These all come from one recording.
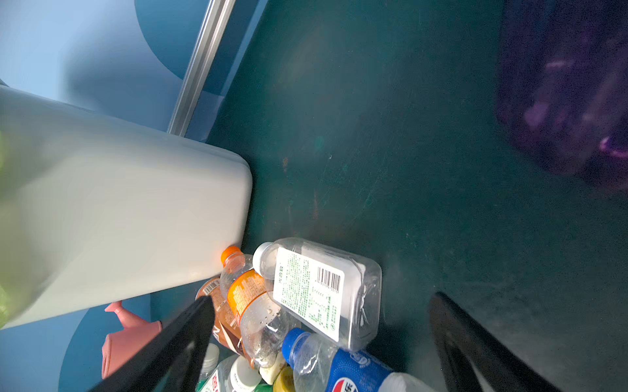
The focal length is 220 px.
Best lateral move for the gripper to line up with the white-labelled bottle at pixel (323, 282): right.
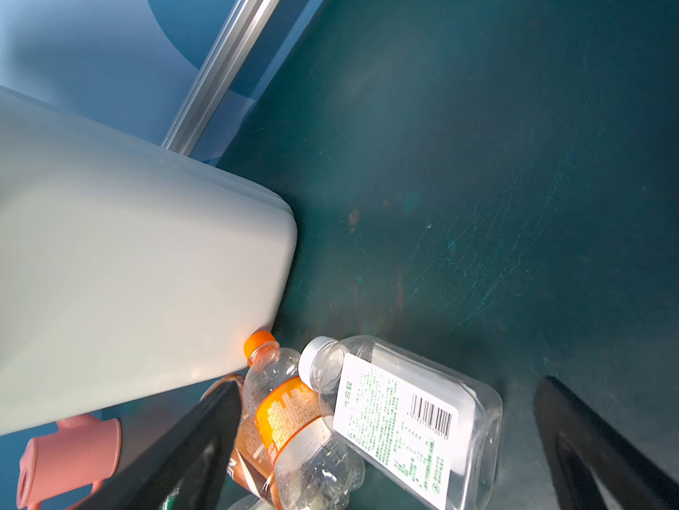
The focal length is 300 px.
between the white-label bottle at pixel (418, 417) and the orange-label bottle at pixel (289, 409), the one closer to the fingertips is the white-label bottle.
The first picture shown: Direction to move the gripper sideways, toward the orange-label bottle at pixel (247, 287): left.
